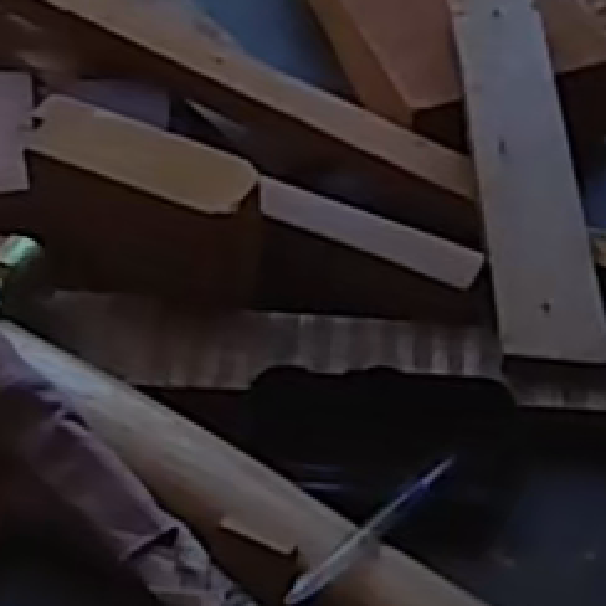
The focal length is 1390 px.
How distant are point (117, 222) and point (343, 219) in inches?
4.01

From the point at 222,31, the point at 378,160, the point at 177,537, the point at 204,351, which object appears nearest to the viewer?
the point at 177,537

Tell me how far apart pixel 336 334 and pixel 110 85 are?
0.18 m

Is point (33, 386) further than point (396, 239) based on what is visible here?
No

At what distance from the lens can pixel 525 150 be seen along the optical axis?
2.111 ft

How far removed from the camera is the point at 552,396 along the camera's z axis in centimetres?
58.6

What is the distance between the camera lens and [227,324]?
2.000 ft

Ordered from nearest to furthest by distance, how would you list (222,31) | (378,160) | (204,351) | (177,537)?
(177,537), (204,351), (378,160), (222,31)

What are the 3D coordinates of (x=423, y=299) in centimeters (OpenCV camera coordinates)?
(5.2, -0.1, 60.7)

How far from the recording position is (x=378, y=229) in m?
0.61

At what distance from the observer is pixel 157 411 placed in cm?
54.4

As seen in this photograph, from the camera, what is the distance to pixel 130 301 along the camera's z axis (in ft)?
2.06

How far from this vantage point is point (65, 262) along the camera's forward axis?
0.63m

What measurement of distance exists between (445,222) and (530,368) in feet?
0.34

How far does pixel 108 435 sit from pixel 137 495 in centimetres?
2.7

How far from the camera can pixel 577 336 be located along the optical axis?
59.1 centimetres

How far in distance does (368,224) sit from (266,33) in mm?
213

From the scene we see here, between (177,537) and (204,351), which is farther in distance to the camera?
(204,351)

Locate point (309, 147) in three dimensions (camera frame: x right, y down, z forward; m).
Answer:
(0.003, -0.075, 0.680)

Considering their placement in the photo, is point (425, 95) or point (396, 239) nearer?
point (396, 239)

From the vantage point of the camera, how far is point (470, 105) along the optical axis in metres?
0.66

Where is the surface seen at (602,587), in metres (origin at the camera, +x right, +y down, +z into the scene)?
(0.118, 0.112, 0.554)

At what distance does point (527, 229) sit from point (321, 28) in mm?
211
